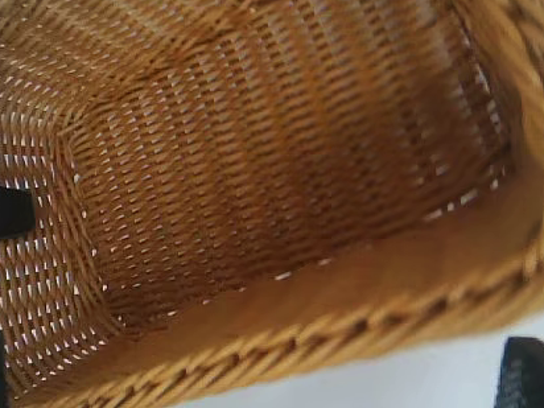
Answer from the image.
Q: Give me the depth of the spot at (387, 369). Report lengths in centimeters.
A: I'd say 32.0 centimeters.
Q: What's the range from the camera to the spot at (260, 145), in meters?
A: Roughly 0.336 meters.
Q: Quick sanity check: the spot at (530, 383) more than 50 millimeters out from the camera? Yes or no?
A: yes
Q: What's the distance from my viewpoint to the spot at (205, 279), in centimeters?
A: About 35.7 centimeters from the camera.
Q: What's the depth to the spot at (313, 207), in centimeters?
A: The depth is 32.1 centimeters.
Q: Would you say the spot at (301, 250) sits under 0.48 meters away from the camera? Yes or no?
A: yes
